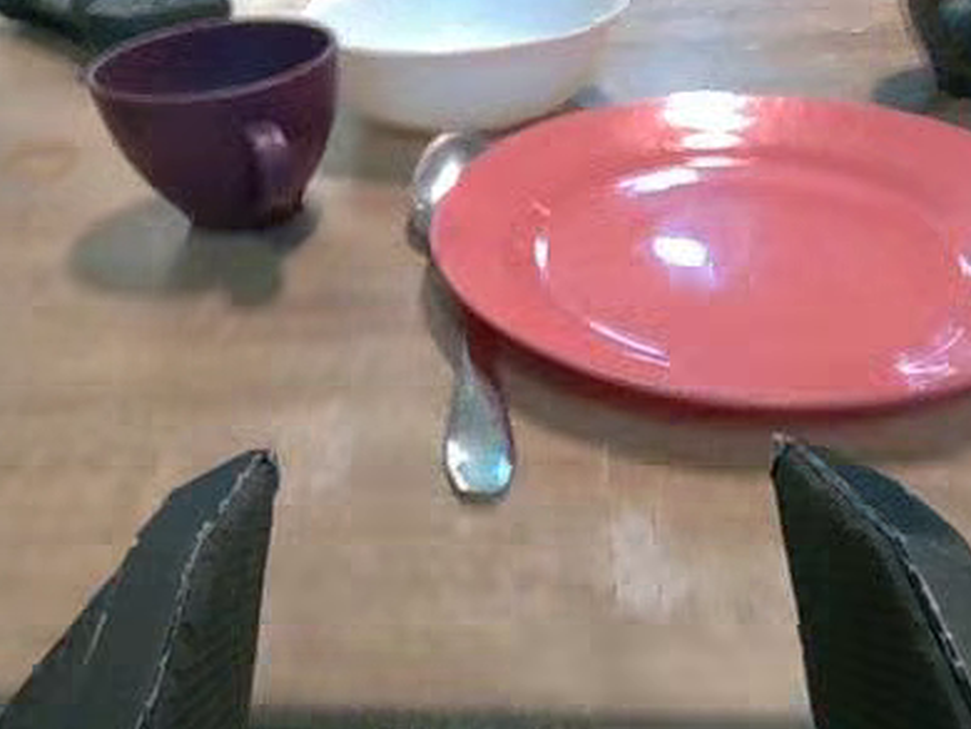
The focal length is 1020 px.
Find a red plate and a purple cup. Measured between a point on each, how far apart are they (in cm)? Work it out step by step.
Red plate: at (705, 247), depth ≈ 36.0 cm
Purple cup: at (217, 110), depth ≈ 36.6 cm
Offset across the image ≈ 18.1 cm
Depth offset = 36.6 − 36.0 = 0.6 cm
Distance = √(offset across the image² + depth offset²) = √(18.1² + 0.6²) = 18.1 cm
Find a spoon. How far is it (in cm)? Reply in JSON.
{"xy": [476, 444], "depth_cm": 28.6}
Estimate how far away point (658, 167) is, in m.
0.414
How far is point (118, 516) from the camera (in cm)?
27.5
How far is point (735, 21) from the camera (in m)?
0.606
